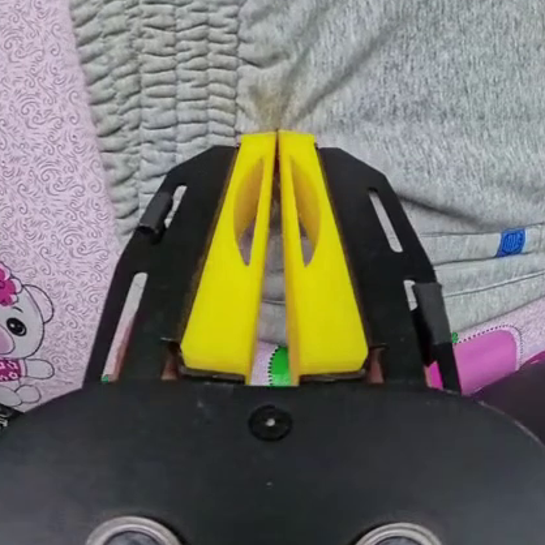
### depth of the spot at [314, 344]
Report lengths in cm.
7.5 cm.

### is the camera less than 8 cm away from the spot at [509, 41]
No.

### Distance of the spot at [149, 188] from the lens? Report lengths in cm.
19.5 cm.

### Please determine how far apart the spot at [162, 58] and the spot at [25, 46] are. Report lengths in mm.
91 mm.

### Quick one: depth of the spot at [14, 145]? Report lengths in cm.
18.4 cm.

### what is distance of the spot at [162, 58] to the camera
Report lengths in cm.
16.9 cm.

